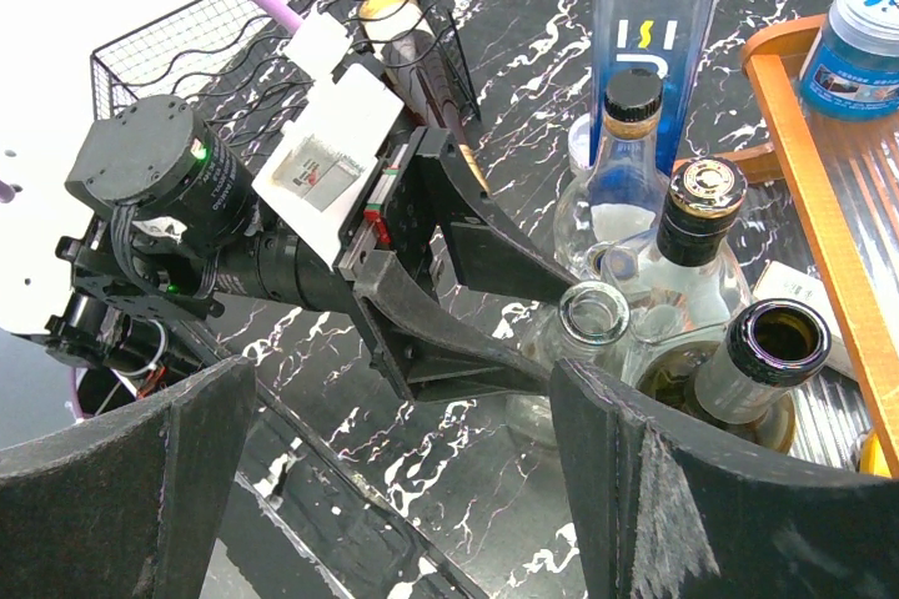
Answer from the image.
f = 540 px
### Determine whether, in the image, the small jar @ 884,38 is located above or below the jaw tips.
Above.

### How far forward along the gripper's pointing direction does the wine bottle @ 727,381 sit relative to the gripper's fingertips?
~2.2 cm.

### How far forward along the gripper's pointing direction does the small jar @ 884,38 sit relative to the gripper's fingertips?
~21.4 cm.

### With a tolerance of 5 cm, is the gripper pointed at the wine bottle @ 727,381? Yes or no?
No.

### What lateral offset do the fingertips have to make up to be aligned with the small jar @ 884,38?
Right 25.8 cm.

